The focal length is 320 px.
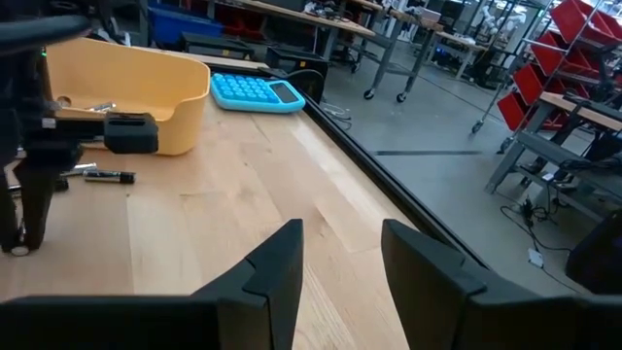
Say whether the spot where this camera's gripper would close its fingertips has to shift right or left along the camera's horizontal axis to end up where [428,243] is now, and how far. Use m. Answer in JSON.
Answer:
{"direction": "right", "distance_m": 0.020}

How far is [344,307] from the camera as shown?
25.8 cm

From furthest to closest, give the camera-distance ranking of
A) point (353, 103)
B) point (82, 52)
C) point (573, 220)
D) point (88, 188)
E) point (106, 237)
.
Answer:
point (353, 103)
point (573, 220)
point (82, 52)
point (88, 188)
point (106, 237)

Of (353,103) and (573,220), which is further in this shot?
(353,103)

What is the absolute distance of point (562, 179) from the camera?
244.5 cm

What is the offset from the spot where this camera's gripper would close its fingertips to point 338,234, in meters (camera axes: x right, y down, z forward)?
(0.017, 0.044, 0.224)

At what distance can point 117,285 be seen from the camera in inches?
8.78

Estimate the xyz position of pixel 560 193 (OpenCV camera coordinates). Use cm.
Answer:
(183.2, 13.5, 229.4)

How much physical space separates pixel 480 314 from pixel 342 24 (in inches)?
131.53

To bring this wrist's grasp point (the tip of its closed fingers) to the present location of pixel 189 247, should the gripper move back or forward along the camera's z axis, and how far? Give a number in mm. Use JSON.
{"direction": "forward", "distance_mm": 159}

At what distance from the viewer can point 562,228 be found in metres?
2.332

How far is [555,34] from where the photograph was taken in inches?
124.03

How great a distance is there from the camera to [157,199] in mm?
305

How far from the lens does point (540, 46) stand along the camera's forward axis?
125.06 inches

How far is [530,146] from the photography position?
2274 millimetres

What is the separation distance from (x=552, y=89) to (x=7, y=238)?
13.233 ft

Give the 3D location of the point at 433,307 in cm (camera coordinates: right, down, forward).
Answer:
(2.7, 2.9, 6.9)

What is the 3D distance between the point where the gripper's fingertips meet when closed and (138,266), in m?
0.202

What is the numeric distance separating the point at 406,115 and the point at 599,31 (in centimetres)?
186.4

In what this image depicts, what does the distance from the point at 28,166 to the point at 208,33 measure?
2.533 meters

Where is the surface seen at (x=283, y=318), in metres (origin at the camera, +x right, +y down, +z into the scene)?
(-0.007, 0.033, 0.071)

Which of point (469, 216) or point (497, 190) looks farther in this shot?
point (497, 190)

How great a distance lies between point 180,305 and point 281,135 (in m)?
0.461

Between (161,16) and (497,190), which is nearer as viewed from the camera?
(161,16)

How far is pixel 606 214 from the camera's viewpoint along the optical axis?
210.7 cm

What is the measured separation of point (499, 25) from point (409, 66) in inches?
64.99

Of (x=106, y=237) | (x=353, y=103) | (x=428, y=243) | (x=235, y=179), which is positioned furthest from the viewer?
(x=353, y=103)
